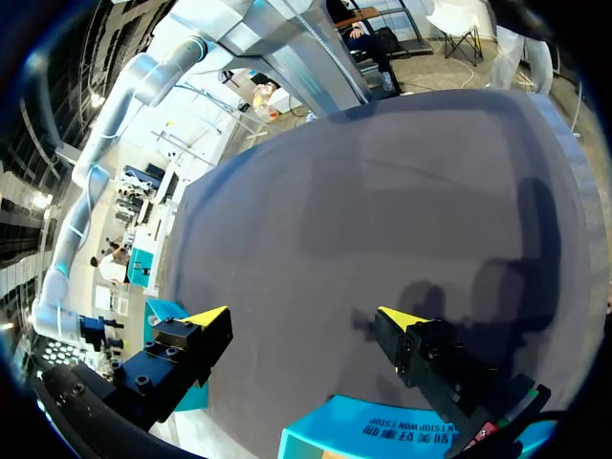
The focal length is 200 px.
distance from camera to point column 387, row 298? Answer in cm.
28 centimeters

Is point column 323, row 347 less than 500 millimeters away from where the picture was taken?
yes

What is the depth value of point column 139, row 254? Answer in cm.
120 centimeters

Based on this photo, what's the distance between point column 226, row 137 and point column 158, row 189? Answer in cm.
186 centimeters

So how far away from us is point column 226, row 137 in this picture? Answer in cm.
287 centimeters

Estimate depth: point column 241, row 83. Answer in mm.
2249 millimeters

